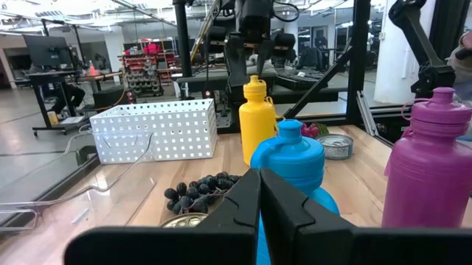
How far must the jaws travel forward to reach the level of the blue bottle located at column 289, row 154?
5.1 centimetres

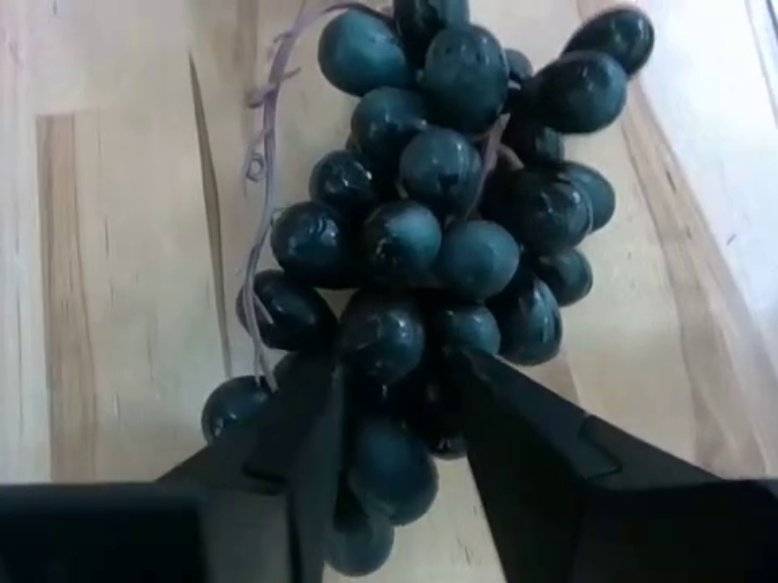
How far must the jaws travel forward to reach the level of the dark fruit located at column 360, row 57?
2.9 centimetres

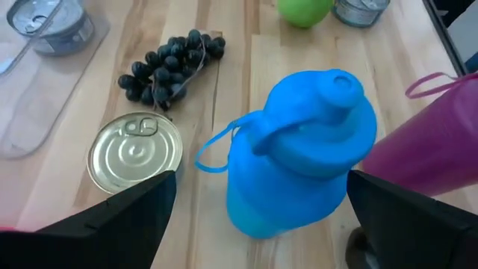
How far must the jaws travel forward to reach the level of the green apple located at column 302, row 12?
28.4 centimetres

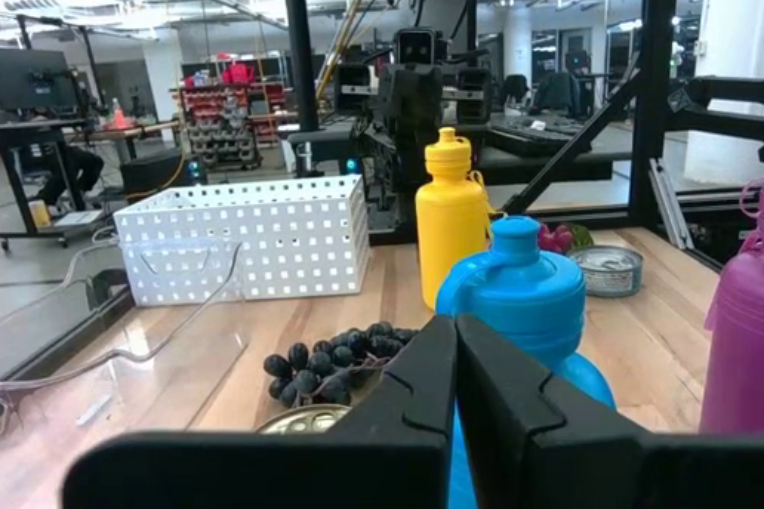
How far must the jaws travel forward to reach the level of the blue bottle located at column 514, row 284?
7.6 centimetres

